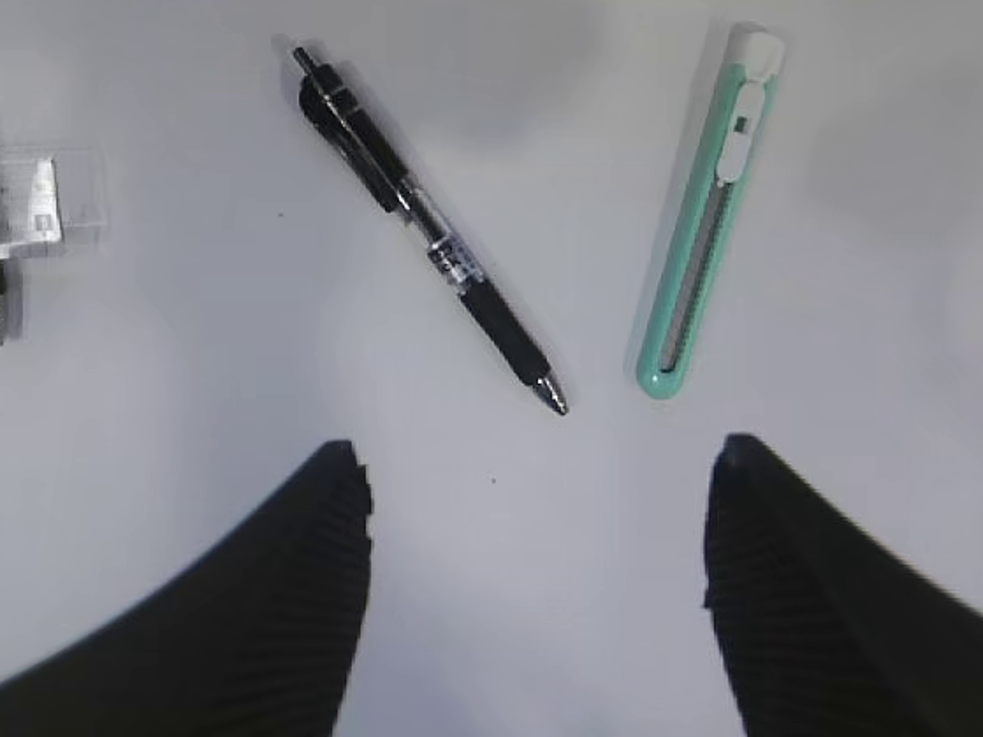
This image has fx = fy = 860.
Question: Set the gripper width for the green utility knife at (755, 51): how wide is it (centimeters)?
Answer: 1.8 cm

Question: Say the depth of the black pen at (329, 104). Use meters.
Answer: 0.272 m

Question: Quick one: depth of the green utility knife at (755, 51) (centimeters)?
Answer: 28.7 cm

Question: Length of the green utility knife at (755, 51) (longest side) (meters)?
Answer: 0.129 m

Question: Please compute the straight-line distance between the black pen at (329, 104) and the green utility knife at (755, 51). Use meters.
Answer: 0.140 m

